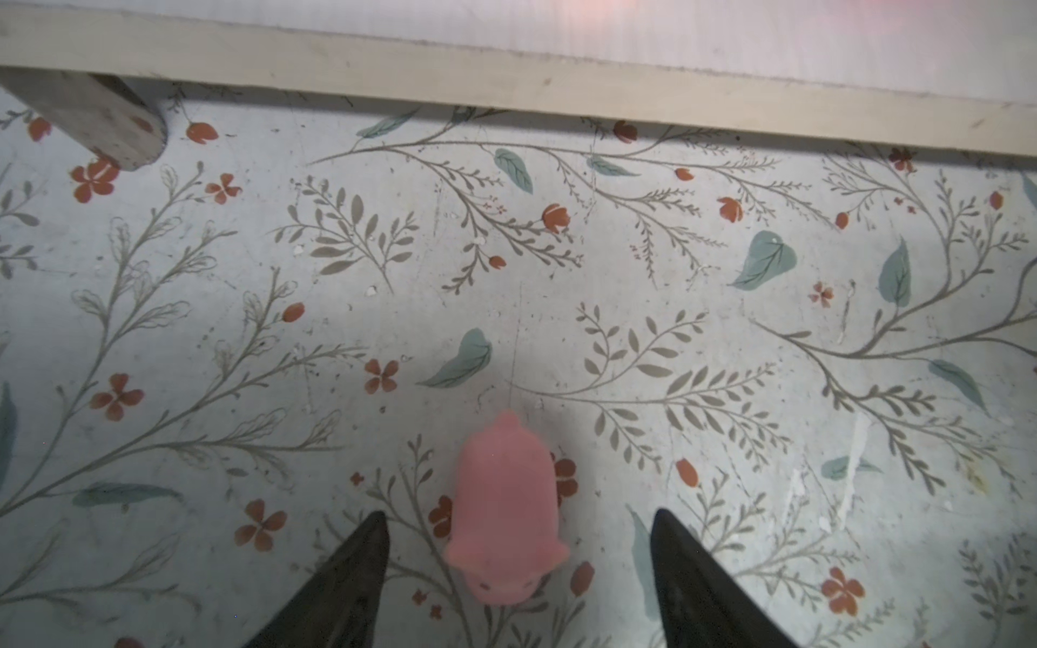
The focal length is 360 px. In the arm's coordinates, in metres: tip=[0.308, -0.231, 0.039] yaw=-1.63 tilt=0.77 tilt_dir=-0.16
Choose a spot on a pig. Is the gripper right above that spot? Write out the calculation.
Pig: pixel (507, 505)
Where the gripper would land: (515, 533)
Offset right in the picture ≈ -0.001 m
Offset up in the picture ≈ 0.006 m
Picture right, in the arm's axes = (cos(yaw), sin(yaw)) = (cos(-1.63), sin(-1.63)) = (-0.059, -0.998)
Picture up, in the arm's axes = (-sin(yaw), cos(yaw)) = (0.998, -0.059)
Move = offset right × picture right + offset up × picture up = -0.001 × (-0.059, -0.998) + 0.006 × (0.998, -0.059) = (0.006, 0.001) m
New position = tip + move = (0.308, -0.231) + (0.006, 0.001) = (0.314, -0.230) m
Length of the move = √(0.006² + 0.001²) = 0.006 m
Lined up (within 0.02 m)? 0.006 < 0.02, so yes
